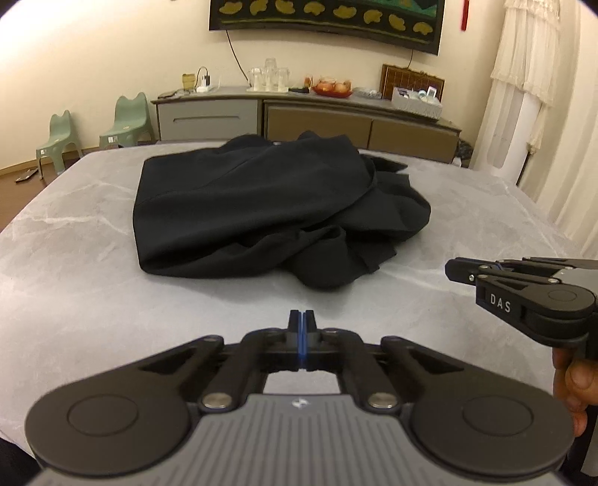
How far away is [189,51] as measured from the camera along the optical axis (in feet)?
4.276

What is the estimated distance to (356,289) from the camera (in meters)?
0.267

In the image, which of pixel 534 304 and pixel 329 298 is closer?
pixel 534 304

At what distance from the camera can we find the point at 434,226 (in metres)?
0.389

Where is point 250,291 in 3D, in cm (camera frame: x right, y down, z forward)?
(-4.7, 3.4, 24.8)

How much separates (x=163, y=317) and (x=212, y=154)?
248 millimetres

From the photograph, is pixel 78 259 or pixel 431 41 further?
pixel 431 41

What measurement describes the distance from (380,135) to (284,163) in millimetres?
1263

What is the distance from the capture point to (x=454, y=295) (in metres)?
0.273

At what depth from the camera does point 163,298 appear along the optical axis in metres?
0.230

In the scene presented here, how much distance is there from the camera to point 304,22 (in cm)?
116.3

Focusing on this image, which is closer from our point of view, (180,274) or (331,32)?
(180,274)

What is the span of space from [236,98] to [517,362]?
59.46 inches

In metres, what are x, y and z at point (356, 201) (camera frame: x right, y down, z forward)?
(0.058, -0.054, 0.285)

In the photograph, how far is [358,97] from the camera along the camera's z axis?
1394 millimetres

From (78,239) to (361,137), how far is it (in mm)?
1393

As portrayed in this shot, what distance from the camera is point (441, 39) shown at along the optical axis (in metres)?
1.224
